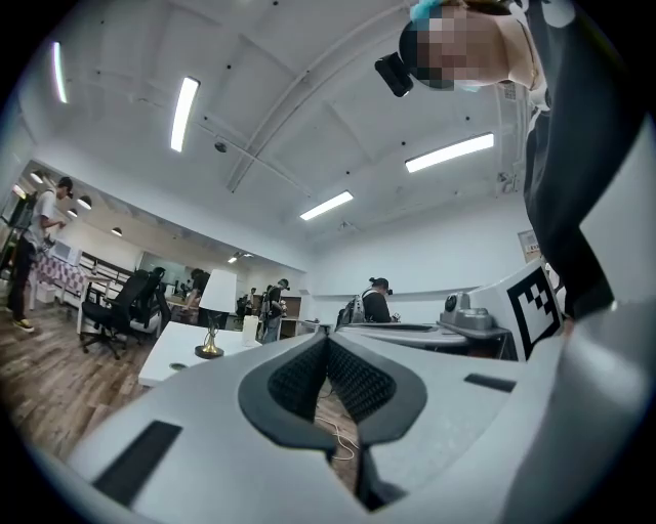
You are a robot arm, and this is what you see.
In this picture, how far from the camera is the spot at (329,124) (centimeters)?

Approximately 170 centimetres.

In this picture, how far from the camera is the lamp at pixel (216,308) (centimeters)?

Approximately 51 centimetres.

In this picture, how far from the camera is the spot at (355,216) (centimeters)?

Approximately 342 centimetres.

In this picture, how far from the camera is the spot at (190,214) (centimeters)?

Approximately 232 centimetres.

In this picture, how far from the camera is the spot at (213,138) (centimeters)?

Approximately 183 centimetres.

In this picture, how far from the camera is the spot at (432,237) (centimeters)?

Approximately 260 centimetres.

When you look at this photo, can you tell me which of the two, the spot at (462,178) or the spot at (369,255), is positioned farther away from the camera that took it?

The spot at (369,255) sits farther back.

